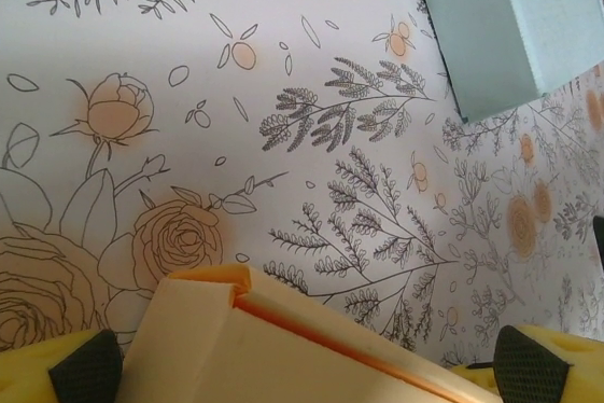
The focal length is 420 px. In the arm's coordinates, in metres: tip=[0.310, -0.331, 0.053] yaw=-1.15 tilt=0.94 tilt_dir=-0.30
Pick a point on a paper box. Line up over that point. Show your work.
Paper box: at (307, 376)
Spot straight below the gripper: (307, 347)
Offset right in the picture ≈ -0.009 m
Offset up in the picture ≈ -0.004 m
Picture right, in the arm's axes = (cos(yaw), sin(yaw)) = (cos(-1.15), sin(-1.15)) = (0.408, -0.913)
Picture up, in the arm's axes = (-sin(yaw), cos(yaw)) = (0.913, 0.408)
Move = offset right × picture right + offset up × picture up = -0.009 × (0.408, -0.913) + (-0.004) × (0.913, 0.408) = (-0.007, 0.007) m
Goal = tip + move = (0.310, -0.331) + (-0.007, 0.007) = (0.303, -0.324) m
Distance to move = √((-0.007)² + 0.007²) = 0.010 m
Lined up before the move (within 0.02 m)? 0.010 < 0.02, so yes
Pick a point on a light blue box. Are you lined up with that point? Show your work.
Light blue box: at (511, 15)
Spot straight below the gripper: (307, 347)
Offset right in the picture ≈ 0.119 m
Offset up in the picture ≈ 0.131 m
Picture right, in the arm's axes = (cos(yaw), sin(yaw)) = (cos(-1.15), sin(-1.15)) = (0.408, -0.913)
Picture up, in the arm's axes = (-sin(yaw), cos(yaw)) = (0.913, 0.408)
Move = offset right × picture right + offset up × picture up = 0.119 × (0.408, -0.913) + 0.131 × (0.913, 0.408) = (0.168, -0.055) m
Goal = tip + move = (0.310, -0.331) + (0.168, -0.055) = (0.478, -0.386) m
Distance to move = √(0.168² + (-0.055)²) = 0.177 m
Lined up (within 0.02 m)? 0.177 ≥ 0.02, so no
